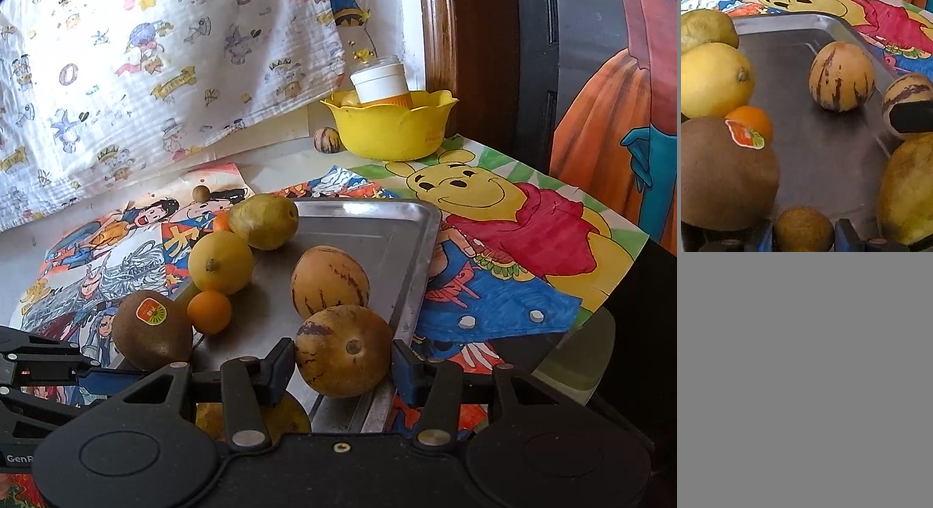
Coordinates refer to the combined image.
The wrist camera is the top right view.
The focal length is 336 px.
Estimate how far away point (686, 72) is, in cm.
19.9
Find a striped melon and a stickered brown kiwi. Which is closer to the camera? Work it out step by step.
Striped melon: at (841, 75), depth ≈ 23.2 cm
Stickered brown kiwi: at (717, 175), depth ≈ 14.1 cm
Depths: 14.1 < 23.2
Answer: stickered brown kiwi
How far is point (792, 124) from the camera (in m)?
0.242
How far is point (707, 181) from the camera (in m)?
0.140
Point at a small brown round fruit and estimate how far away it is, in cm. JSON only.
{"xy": [803, 233], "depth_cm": 14.8}
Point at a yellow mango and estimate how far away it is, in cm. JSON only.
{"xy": [925, 186], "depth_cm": 15.8}
